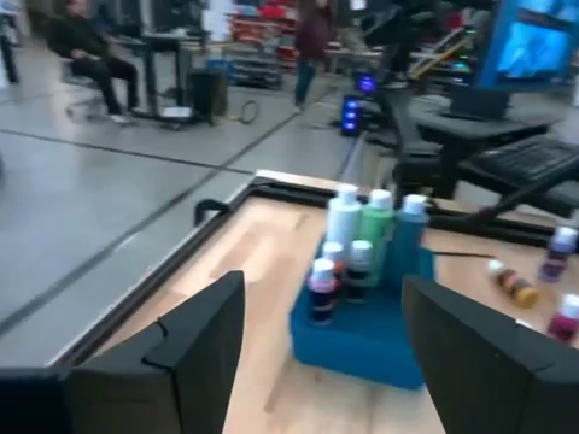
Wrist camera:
Please report the distance between the lens and the spot at pixel (480,244).
Options: 778 millimetres | 375 millimetres

778 millimetres

Range to the spot at pixel (259,157)?
Options: 6678 millimetres | 2083 millimetres | 3730 millimetres | 1164 millimetres

3730 millimetres

Looking at this photo, what's the depth of the spot at pixel (310,371)?
Options: 479 millimetres | 2068 millimetres | 995 millimetres

479 millimetres

Please report the distance between the lens and the spot at pixel (481,200).
Options: 909 millimetres | 229 millimetres | 115 millimetres | 456 millimetres

909 millimetres

